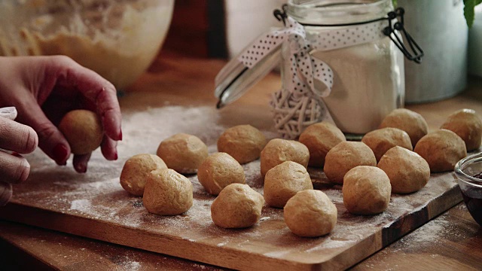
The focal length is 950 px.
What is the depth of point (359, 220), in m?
0.646
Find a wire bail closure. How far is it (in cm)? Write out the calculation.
Position in the image: (385, 31)
Edges: (276, 10), (420, 47)
Size in pixels = √((420 - 276)² + (47 - 10)²) = 149 px
Real size ≈ 12.5 cm
Depth = focal length × real size / size in pixels = 950 × 12.5 / 149 = 79.7 cm
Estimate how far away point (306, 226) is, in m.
0.620
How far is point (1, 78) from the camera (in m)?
0.743
